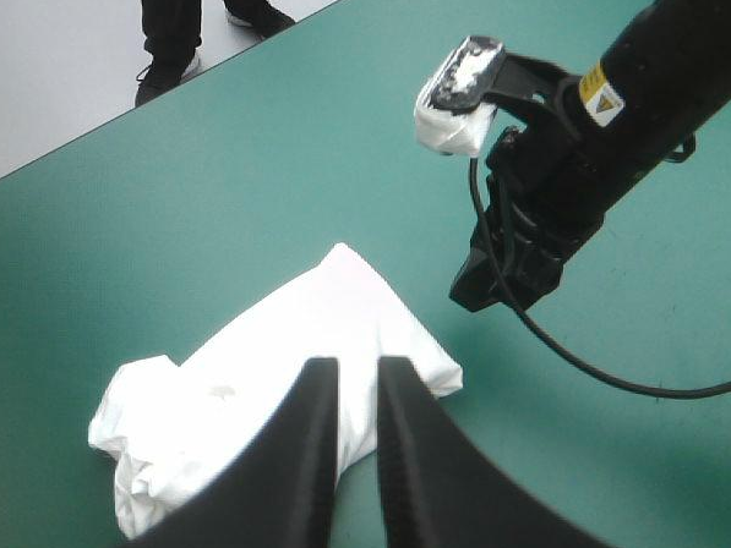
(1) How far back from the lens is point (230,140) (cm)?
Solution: 60.0 centimeters
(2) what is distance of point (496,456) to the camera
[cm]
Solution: 46.4 centimeters
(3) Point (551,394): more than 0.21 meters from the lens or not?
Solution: Yes
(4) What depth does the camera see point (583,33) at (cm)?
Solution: 66.2 centimeters
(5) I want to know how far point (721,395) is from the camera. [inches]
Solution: 19.1 inches
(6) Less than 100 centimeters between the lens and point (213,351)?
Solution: Yes
